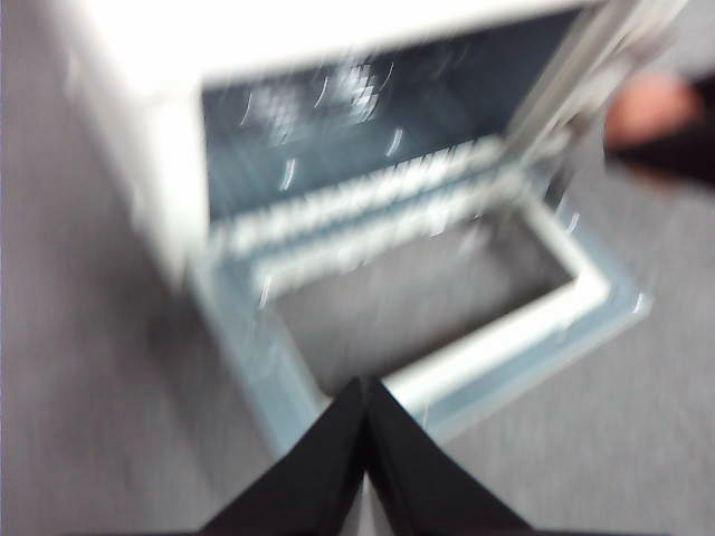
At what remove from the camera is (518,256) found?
1.433 ft

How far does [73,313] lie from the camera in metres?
0.329

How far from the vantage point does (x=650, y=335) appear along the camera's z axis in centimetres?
42.8

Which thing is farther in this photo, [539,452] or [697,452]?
[697,452]

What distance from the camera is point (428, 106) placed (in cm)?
46.9

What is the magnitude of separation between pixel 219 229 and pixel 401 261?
158 millimetres

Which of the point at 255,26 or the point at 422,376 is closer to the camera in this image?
the point at 255,26

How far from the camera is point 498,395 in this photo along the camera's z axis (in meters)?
0.323

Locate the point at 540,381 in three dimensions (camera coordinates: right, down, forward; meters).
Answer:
(0.131, 0.085, 0.384)

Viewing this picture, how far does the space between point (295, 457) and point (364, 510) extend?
25.4 centimetres

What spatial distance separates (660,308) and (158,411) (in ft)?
1.345

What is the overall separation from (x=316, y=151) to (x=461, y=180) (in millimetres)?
123

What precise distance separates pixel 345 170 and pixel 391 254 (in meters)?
0.079

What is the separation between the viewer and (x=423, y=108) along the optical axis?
1.531 ft

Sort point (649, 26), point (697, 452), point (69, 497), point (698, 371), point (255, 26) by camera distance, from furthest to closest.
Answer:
point (698, 371), point (697, 452), point (649, 26), point (69, 497), point (255, 26)

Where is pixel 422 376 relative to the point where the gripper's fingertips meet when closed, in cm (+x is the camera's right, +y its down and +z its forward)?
(3.5, 3.9, 19.8)

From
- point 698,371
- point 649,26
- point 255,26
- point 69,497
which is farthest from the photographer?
point 698,371

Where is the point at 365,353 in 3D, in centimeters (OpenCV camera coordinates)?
(0.0, 6.1, 36.2)

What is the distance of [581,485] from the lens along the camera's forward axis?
351 millimetres

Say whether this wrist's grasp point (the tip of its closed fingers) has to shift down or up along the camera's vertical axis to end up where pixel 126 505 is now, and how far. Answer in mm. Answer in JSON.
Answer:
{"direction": "down", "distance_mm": 103}

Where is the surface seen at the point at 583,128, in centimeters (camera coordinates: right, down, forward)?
(17.6, -11.3, 41.2)

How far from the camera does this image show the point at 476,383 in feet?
1.066

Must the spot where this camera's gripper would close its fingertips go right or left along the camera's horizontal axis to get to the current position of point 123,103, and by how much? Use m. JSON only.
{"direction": "left", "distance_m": 0.101}

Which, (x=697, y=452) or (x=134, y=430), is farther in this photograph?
(x=697, y=452)

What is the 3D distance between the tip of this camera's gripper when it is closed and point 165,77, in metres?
0.136

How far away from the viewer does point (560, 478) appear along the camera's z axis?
1.150 ft

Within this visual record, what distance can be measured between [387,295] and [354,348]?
52 millimetres
